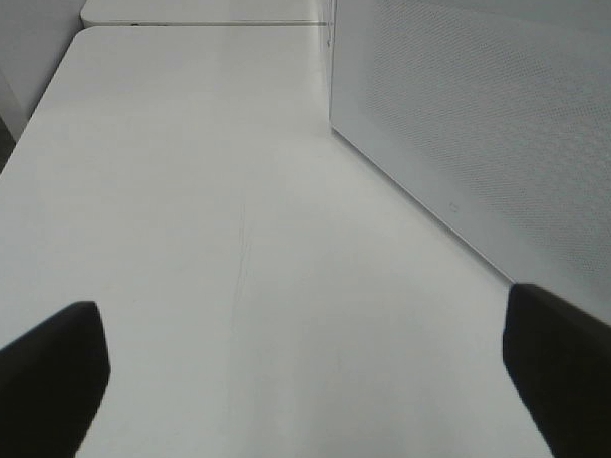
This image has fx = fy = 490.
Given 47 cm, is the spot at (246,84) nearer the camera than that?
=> No
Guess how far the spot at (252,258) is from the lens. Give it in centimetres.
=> 44.2
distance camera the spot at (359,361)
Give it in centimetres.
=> 38.2
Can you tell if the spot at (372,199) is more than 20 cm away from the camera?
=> Yes
